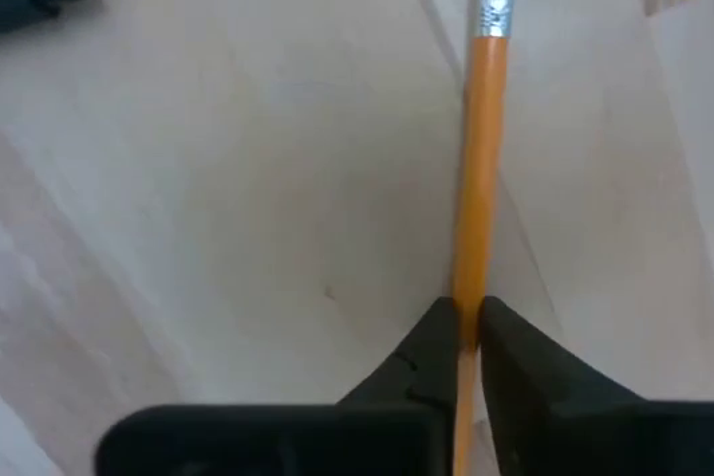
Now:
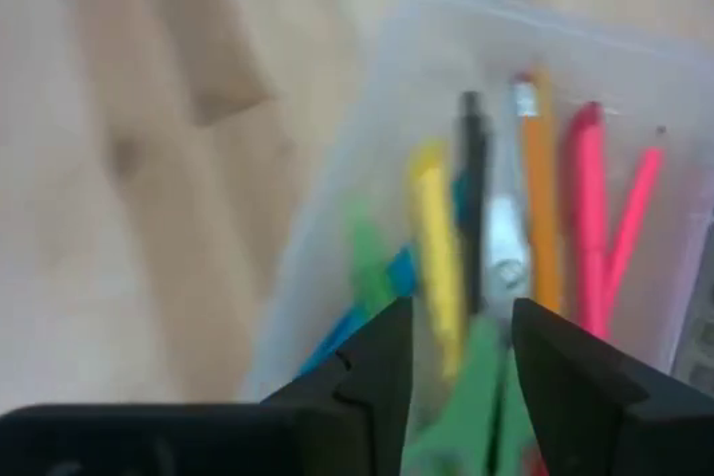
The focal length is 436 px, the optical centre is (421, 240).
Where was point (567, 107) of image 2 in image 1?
out of view
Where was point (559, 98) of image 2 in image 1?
out of view
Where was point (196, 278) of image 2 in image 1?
out of view
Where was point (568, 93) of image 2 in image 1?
out of view
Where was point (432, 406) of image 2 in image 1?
out of view
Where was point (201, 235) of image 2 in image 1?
out of view
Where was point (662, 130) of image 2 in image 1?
out of view
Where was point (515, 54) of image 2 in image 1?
out of view
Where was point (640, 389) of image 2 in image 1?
on the gripper
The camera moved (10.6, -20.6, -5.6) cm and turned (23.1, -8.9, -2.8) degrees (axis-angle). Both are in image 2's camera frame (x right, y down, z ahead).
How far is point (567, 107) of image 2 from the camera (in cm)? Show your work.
Match in image 1: out of view, so can't triangulate
Estimated depth ≈ 17.7 cm
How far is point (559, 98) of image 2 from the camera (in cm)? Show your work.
Match in image 1: out of view, so can't triangulate
Estimated depth ≈ 17.9 cm
